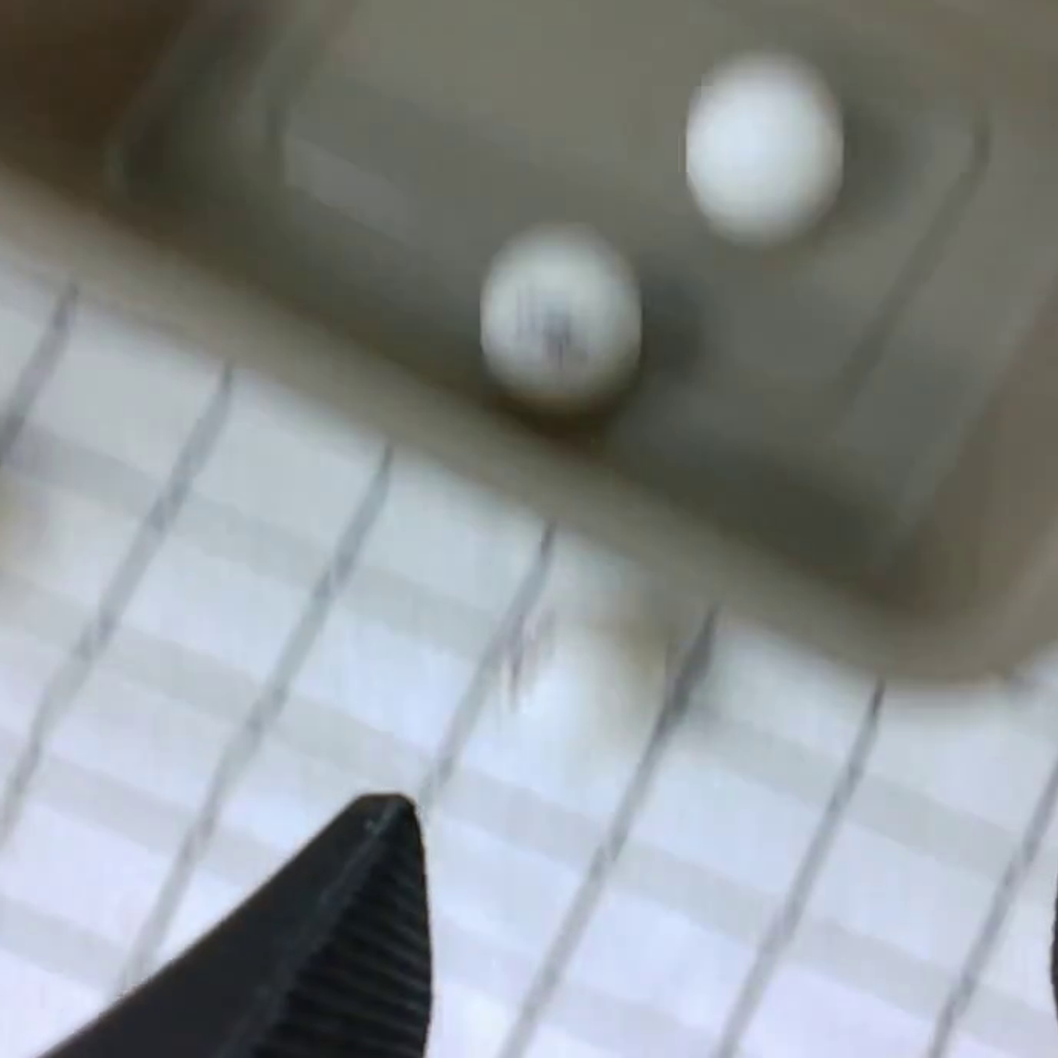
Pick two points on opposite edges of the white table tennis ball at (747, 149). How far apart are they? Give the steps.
Physical size ≈ 4.0 cm
Edges: (685, 149), (843, 149)
Apparent size = 843 - 685 = 158 px
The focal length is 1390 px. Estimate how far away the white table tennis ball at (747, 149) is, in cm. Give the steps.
Distance from the camera = focal length * physical size / apparent size = 1390 * 4.0 / 158 = 35.2 cm
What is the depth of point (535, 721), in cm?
35.5
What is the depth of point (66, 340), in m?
0.370
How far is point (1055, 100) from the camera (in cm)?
37.4
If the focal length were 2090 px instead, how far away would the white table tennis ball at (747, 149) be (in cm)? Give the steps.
Distance from the camera = focal length * physical size / apparent size = 2090 * 4.0 / 158 = 52.9 cm
